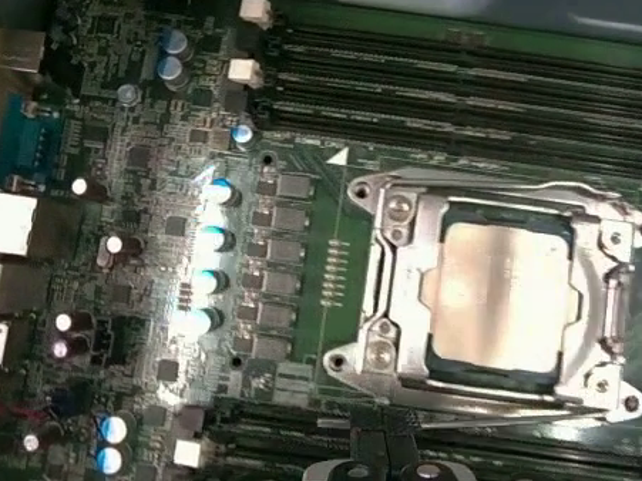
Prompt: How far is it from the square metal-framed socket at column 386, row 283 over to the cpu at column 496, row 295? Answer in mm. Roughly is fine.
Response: It comes to 35 mm.

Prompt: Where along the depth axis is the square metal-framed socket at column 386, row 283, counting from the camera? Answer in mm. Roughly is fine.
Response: Its depth is about 181 mm.

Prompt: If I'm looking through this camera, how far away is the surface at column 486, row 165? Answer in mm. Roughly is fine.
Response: It's about 184 mm away.

